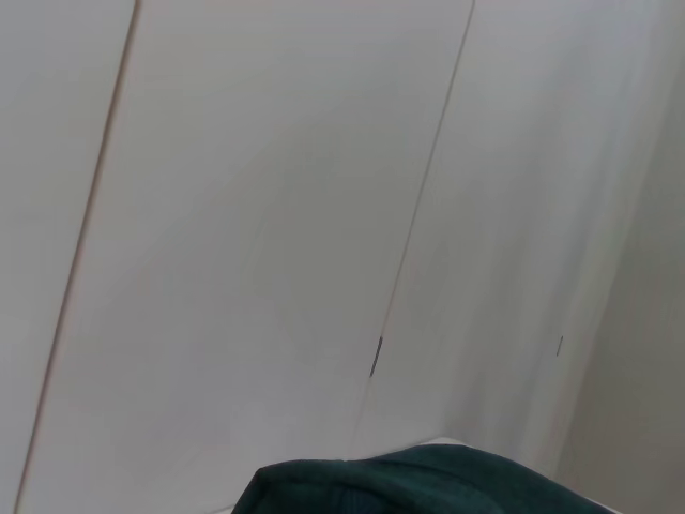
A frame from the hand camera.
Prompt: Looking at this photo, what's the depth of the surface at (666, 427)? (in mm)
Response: Roughly 1500mm.

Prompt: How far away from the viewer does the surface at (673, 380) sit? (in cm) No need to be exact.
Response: Roughly 150cm.

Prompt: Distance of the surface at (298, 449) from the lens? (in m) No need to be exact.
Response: Roughly 0.60m.

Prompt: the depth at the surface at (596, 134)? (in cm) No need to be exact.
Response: Roughly 110cm.

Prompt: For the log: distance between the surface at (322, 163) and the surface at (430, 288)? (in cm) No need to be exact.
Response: Roughly 27cm.

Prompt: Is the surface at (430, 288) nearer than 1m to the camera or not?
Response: Yes.

